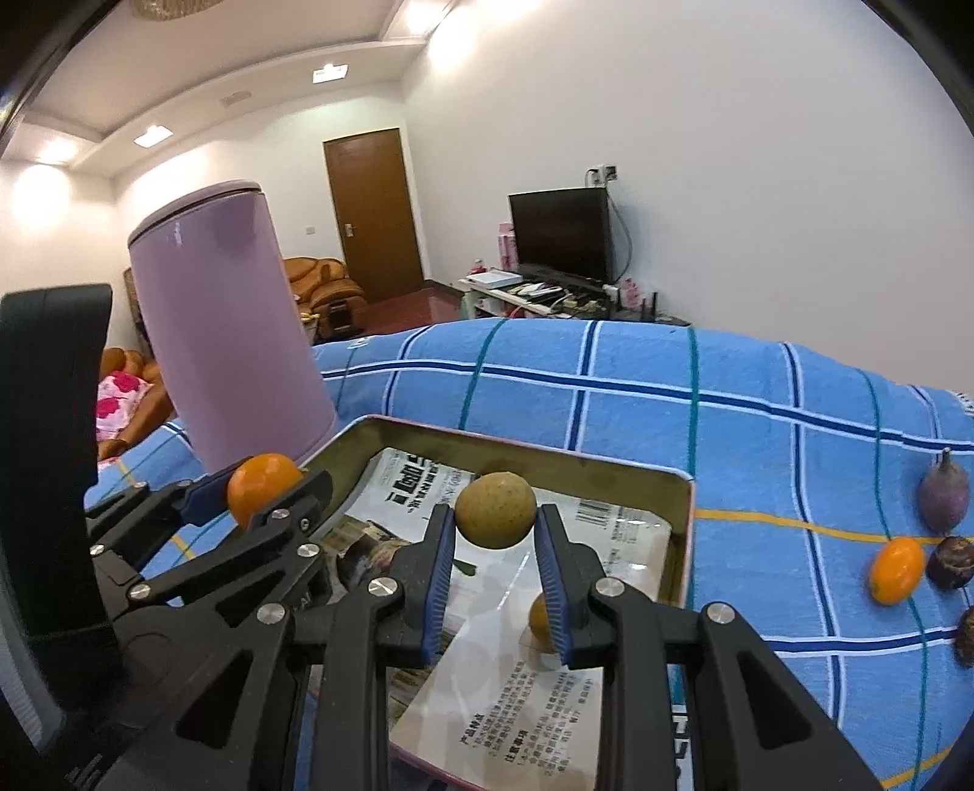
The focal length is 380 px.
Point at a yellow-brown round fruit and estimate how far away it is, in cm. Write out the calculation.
Position in the image: (497, 510)
Edge pixels: (455, 510), (536, 510)
Size in the image = 536 − 455 = 81 px
Actual size ≈ 2.6 cm
Depth = focal length × actual size / size in the image = 380 × 2.6 / 81 = 12.2 cm
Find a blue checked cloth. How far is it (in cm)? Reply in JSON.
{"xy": [609, 390], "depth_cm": 24.4}
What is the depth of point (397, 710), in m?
0.12
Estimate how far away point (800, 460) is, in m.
0.18
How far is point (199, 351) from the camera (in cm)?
19.4
